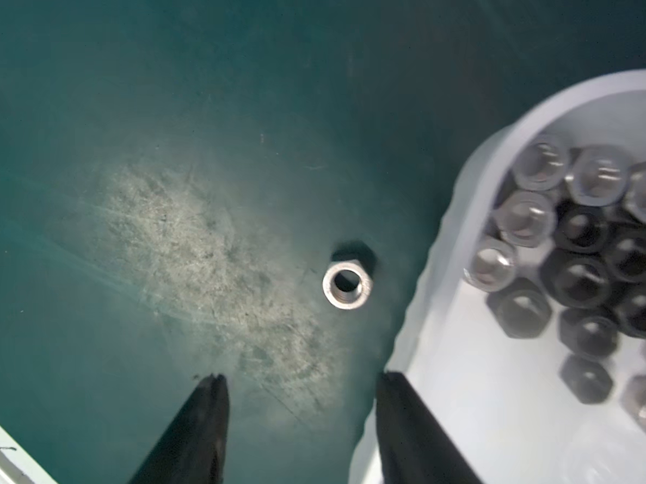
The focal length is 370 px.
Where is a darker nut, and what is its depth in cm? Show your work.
Position in the image: (520, 308)
Edges: (508, 286), (536, 337)
Size in the image = √((536 - 508)² + (337 - 286)²) = 58 px
True size ≈ 2.7 cm
Distance = focal length · true size / size in the image = 370 · 2.7 / 58 = 17.2 cm
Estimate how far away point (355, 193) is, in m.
0.19
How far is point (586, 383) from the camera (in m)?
0.18
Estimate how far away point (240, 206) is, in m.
0.20
